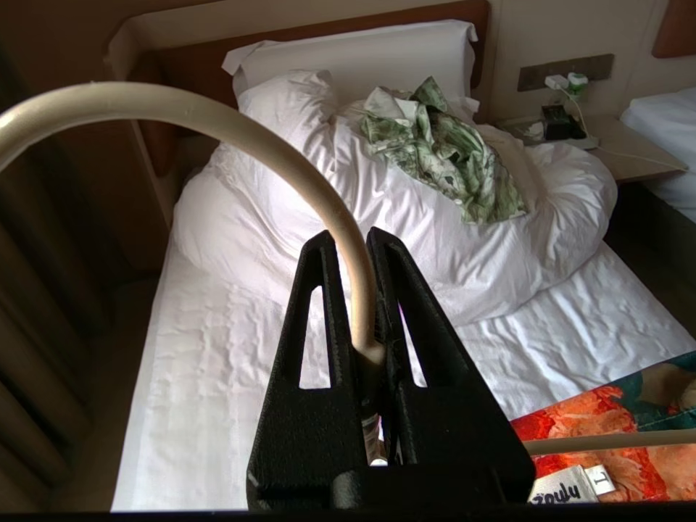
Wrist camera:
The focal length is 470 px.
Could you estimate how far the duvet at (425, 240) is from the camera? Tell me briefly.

In this image, the depth of the duvet at (425, 240) is roughly 39.4 inches.

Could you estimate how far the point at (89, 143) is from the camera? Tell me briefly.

In this image, the depth of the point at (89, 143) is roughly 72.3 inches.

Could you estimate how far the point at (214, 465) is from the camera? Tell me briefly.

In this image, the depth of the point at (214, 465) is roughly 33.8 inches.

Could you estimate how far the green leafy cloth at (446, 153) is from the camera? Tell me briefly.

In this image, the depth of the green leafy cloth at (446, 153) is roughly 39.4 inches.

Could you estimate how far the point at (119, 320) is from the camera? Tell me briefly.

In this image, the depth of the point at (119, 320) is roughly 80.3 inches.

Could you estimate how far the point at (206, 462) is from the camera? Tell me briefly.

In this image, the depth of the point at (206, 462) is roughly 33.9 inches.

